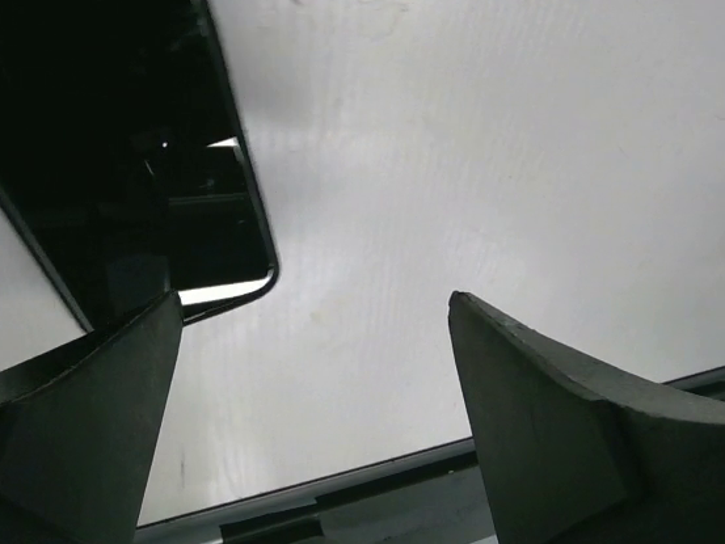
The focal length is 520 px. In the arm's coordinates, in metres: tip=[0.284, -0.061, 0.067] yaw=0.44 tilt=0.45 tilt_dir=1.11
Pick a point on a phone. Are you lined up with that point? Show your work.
Phone: at (95, 117)
Going straight down, the gripper lands at: (269, 220)
Gap right in the picture ≈ -0.049 m
Gap up in the picture ≈ 0.045 m
Picture right, in the arm's axes = (cos(yaw), sin(yaw)) = (cos(0.44), sin(0.44)) = (0.905, 0.426)
Picture up, in the arm's axes = (-sin(yaw), cos(yaw)) = (-0.426, 0.905)
Move = gap right * picture right + gap up * picture up = -0.049 * (0.905, 0.426) + 0.045 * (-0.426, 0.905) = (-0.064, 0.020) m
Target = tip + move = (0.284, -0.061) + (-0.064, 0.020) = (0.220, -0.041) m
Distance to move = sqrt((-0.064)^2 + 0.020^2) = 0.067 m
Lined up (within 0.02 m)? 0.067 >= 0.02, so no
